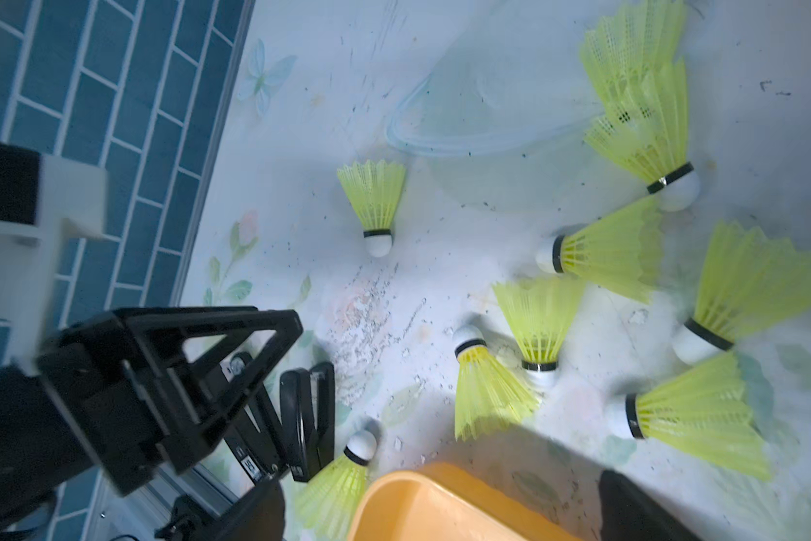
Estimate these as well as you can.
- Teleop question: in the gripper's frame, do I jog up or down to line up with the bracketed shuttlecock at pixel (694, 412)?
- down
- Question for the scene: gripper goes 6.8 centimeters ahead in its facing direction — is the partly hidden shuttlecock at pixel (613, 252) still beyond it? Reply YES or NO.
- YES
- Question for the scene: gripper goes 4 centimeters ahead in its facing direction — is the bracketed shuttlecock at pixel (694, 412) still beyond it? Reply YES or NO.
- YES
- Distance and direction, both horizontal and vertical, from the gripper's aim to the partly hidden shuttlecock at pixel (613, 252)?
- right by 11.4 centimeters, up by 2.1 centimeters
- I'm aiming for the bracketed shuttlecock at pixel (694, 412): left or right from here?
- right
